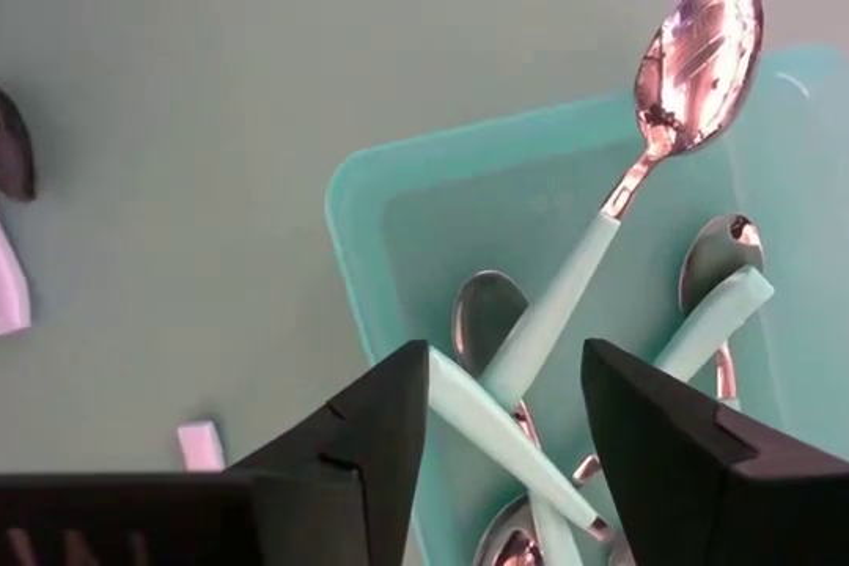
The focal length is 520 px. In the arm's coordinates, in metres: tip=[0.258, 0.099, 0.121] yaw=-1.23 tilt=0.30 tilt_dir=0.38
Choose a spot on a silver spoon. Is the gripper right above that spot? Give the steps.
Silver spoon: pixel (725, 250)
Going straight down, the gripper lands at: (498, 307)
Gap right in the picture ≈ 0.100 m
Gap up in the picture ≈ 0.026 m
Picture right, in the arm's axes = (cos(yaw), sin(yaw)) = (cos(-1.23), sin(-1.23)) = (0.334, -0.942)
Picture up, in the arm's axes = (-sin(yaw), cos(yaw)) = (0.942, 0.334)
Move = gap right · picture right + gap up · picture up = 0.100 · (0.334, -0.942) + 0.026 · (0.942, 0.334) = (0.058, -0.086) m
Goal = tip + move = (0.258, 0.099) + (0.058, -0.086) = (0.316, 0.013) m
Length of the move = √(0.058² + (-0.086)²) = 0.104 m
Lined up (within 0.02 m)? 0.104 ≥ 0.02, so no
